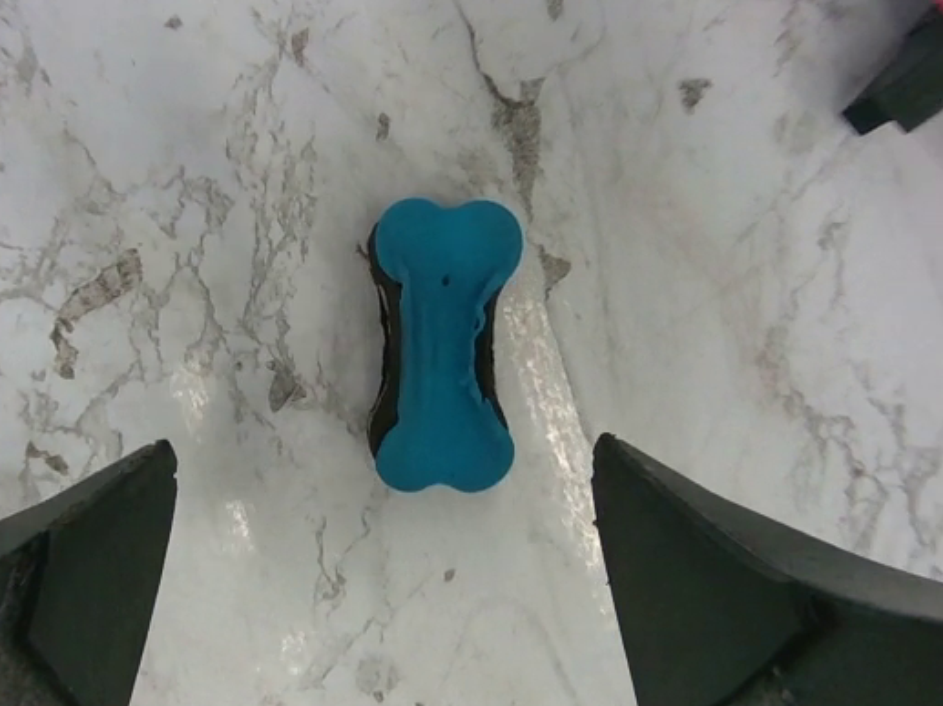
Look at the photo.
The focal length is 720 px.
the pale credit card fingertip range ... Can't see any pale credit card.
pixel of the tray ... Not in view.
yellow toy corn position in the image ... Not found.
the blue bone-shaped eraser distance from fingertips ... 38 mm.
